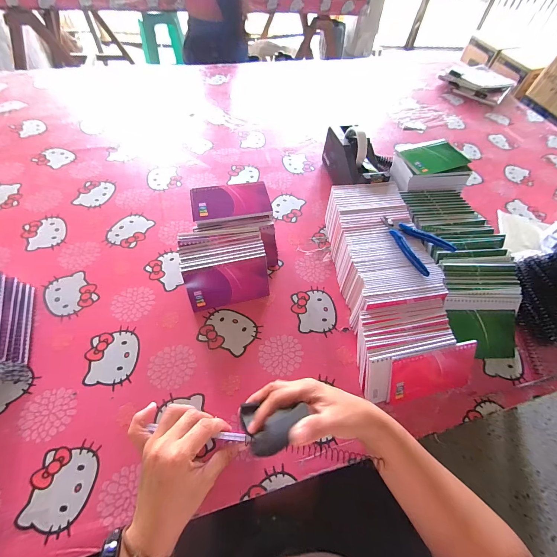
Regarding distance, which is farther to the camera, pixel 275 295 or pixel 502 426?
pixel 502 426

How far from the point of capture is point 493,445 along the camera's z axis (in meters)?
1.12

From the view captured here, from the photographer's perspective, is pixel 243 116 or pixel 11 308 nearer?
pixel 11 308

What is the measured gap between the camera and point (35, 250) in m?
0.49

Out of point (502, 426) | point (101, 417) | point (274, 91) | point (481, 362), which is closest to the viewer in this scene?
point (101, 417)

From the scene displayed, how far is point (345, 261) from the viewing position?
454 mm

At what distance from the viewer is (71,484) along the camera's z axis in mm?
323

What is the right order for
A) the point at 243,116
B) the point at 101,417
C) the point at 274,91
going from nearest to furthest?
the point at 101,417, the point at 243,116, the point at 274,91

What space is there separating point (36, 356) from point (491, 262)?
0.72 meters

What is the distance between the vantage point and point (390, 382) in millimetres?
377

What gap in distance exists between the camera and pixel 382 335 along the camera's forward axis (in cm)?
37.4

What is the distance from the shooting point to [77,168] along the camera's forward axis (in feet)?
2.02

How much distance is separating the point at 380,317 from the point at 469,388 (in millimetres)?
183

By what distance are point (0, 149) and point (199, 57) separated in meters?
1.17

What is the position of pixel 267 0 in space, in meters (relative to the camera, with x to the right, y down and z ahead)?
(-0.061, -1.499, 1.464)

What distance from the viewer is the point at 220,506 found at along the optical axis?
1.058 ft

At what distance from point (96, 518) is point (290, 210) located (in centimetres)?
55.5

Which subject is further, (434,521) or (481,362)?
(481,362)

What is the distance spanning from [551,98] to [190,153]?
1946mm

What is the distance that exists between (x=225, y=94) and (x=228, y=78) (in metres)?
0.11

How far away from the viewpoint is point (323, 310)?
465mm

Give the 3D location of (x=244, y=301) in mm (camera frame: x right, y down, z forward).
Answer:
(-58, 39, 461)

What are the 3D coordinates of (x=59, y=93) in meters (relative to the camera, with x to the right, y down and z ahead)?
(-0.625, -0.528, 0.775)
